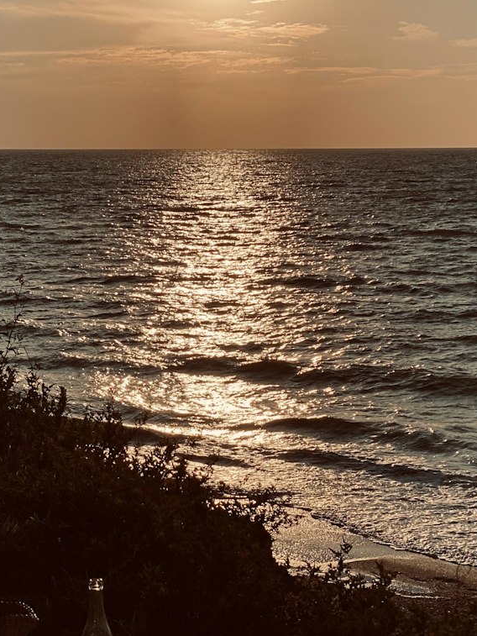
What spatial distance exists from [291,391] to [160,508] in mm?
11387

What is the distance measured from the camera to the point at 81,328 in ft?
81.4

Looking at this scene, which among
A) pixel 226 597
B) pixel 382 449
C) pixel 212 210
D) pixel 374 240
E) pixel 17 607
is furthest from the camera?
pixel 212 210

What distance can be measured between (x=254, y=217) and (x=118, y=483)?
5891cm

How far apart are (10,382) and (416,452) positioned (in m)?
6.37

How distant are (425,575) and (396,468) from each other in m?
4.13

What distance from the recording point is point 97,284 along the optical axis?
33293 millimetres

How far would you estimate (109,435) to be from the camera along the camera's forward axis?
9.20 meters

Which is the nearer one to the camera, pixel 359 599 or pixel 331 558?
pixel 359 599

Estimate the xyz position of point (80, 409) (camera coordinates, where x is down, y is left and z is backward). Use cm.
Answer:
(143, 247, -1632)

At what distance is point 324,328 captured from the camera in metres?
25.6

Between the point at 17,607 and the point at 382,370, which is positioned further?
the point at 382,370

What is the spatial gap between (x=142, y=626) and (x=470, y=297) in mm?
25976

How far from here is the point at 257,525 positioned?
8061 millimetres

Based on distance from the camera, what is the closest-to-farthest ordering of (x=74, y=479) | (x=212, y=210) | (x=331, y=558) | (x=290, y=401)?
(x=74, y=479) < (x=331, y=558) < (x=290, y=401) < (x=212, y=210)

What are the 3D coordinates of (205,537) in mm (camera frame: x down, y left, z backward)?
(1507, 228, -7154)

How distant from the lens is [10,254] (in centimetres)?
4023

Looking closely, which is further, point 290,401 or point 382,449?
point 290,401

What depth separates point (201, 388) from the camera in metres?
18.9

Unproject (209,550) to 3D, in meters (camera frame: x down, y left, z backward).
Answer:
(1.55, 0.19, -6.95)

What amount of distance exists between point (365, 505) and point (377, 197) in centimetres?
6878

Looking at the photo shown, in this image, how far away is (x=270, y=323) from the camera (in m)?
26.7

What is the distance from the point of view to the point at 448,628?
626cm
